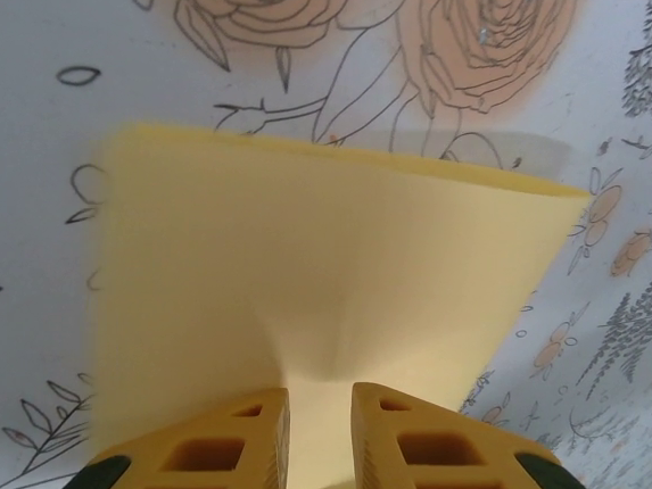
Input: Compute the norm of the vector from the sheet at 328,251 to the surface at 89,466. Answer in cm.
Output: I'd say 5 centimeters.
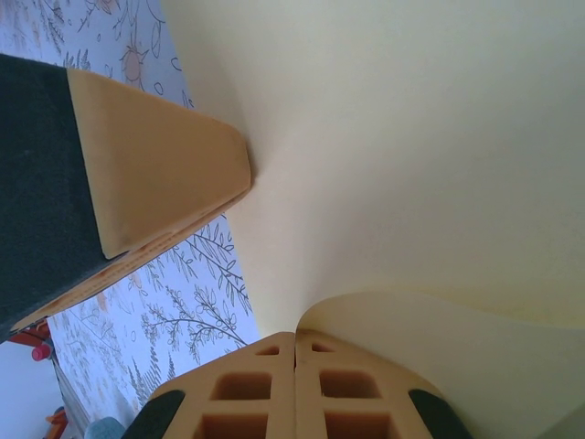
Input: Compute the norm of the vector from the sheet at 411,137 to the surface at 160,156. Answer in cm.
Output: I'd say 5 centimeters.
